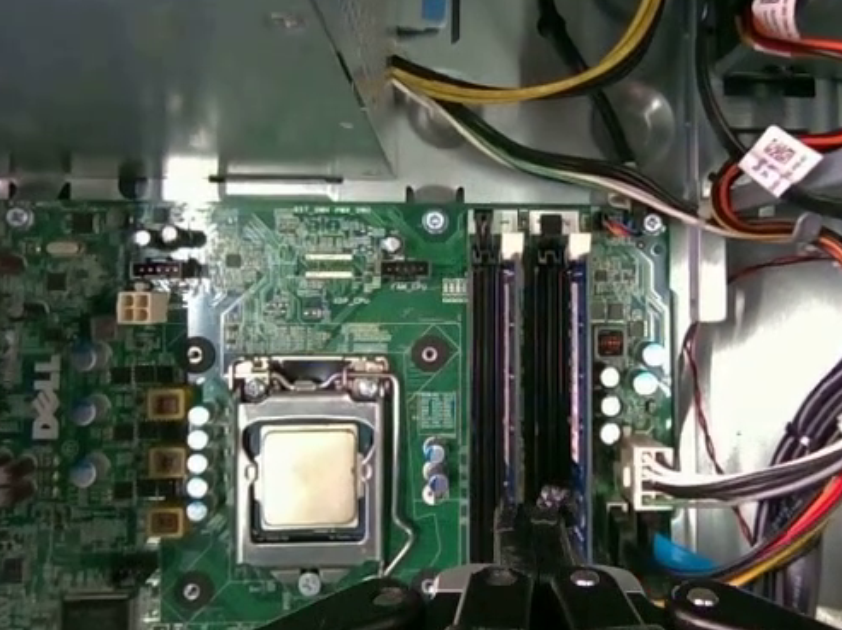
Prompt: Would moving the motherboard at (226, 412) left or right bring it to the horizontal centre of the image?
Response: right

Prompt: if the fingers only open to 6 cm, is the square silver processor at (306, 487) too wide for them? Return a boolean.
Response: false

